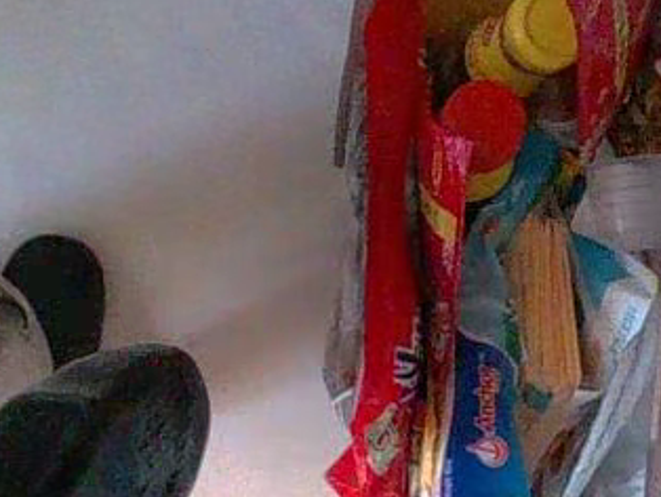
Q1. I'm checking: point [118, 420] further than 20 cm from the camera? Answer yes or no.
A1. No.

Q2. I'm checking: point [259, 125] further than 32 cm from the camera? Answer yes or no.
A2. Yes.

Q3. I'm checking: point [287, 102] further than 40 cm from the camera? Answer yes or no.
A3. Yes.

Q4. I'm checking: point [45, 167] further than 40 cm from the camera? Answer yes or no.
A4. Yes.

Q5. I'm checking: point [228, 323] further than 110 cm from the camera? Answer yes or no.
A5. No.

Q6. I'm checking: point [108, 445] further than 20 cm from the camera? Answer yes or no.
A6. No.

